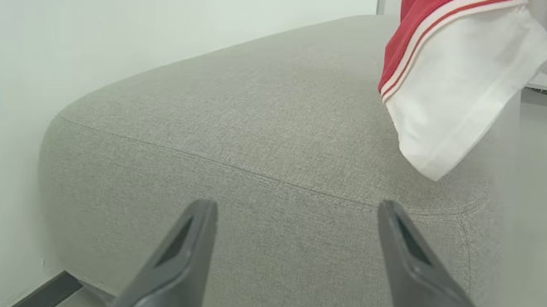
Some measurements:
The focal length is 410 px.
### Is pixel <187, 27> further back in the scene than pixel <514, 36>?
yes

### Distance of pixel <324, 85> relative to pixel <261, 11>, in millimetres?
487 millimetres

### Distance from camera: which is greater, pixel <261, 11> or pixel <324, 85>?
pixel <261, 11>

